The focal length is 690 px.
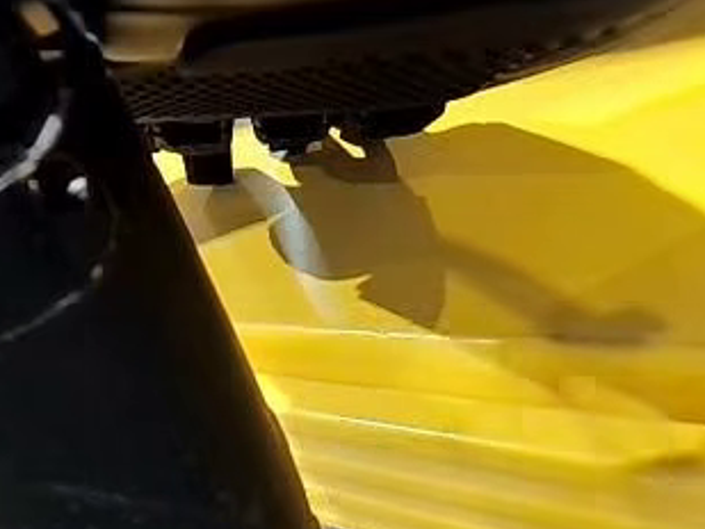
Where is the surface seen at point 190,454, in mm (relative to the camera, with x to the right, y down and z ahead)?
(-16, 19, 65)

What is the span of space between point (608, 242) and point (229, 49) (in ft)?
0.383

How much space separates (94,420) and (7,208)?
2.1cm

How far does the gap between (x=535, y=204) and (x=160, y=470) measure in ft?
0.421

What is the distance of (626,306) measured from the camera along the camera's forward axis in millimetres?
148

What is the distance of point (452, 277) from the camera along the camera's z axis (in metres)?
0.163

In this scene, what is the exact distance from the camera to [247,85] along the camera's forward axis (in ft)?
0.245

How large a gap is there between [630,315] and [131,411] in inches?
4.45

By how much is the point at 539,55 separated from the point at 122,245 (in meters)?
0.047

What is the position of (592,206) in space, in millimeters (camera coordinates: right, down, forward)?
(53, -13, 168)

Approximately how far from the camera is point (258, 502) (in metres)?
0.073

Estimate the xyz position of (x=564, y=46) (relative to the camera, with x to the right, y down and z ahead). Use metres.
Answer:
(0.020, -0.021, 0.074)

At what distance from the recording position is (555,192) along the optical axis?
0.173 meters

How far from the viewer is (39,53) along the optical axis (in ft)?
0.176

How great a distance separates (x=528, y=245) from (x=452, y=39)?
0.328ft

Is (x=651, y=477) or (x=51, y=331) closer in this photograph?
(x=51, y=331)

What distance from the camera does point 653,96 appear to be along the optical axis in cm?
18.1

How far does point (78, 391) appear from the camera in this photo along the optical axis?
5.8 centimetres

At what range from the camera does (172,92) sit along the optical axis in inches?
2.83
